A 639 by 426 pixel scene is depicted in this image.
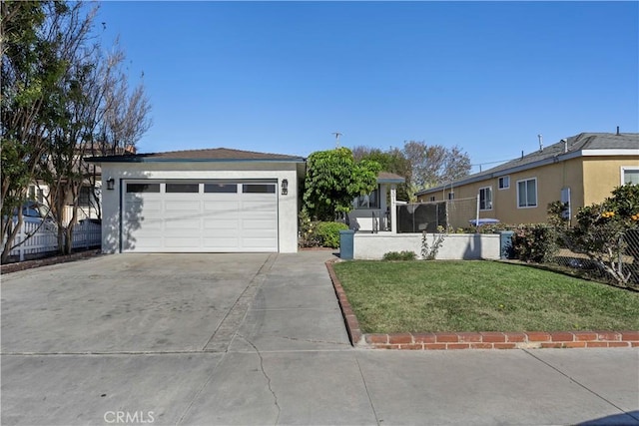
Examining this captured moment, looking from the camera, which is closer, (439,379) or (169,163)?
(439,379)

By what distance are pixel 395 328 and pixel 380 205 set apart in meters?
15.8

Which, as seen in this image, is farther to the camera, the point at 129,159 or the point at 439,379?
the point at 129,159

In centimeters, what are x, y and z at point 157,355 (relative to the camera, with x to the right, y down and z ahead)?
(-184, 162, 467)

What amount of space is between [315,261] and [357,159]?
32286 mm

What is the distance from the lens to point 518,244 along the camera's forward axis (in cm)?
1144

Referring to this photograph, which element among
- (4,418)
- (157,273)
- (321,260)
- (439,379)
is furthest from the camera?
(321,260)

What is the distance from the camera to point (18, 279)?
8812mm

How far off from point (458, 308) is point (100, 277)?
24.3 feet

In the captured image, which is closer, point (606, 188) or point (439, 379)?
point (439, 379)

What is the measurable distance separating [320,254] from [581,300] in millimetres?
7609

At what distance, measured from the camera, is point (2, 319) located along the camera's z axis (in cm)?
601

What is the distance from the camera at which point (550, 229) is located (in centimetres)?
1030

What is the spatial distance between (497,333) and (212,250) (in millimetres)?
10462

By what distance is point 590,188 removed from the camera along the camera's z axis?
531 inches

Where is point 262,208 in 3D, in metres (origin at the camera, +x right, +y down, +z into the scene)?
(-1.93, -0.17, 13.81)

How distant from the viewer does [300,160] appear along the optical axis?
13812 mm

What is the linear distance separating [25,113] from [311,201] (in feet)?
31.9

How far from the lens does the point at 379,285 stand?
303 inches

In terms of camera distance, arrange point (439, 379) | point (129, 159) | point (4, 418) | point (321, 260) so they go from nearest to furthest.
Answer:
point (4, 418) < point (439, 379) < point (321, 260) < point (129, 159)

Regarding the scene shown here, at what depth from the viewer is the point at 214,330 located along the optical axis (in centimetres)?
552

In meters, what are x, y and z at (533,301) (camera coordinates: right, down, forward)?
(3.39, 1.41, 6.51)

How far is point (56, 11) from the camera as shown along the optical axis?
35.6 feet
